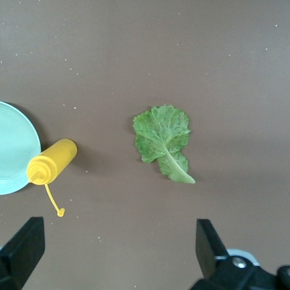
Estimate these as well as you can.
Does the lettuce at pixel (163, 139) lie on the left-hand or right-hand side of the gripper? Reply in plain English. To grasp the lettuce at pixel (163, 139), the jaws have to slide right.
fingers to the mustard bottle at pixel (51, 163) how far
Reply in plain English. From the fingertips, the distance to the mustard bottle at pixel (51, 163) comes to 26.8 cm.
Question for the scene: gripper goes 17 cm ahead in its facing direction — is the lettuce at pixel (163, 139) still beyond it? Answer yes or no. yes
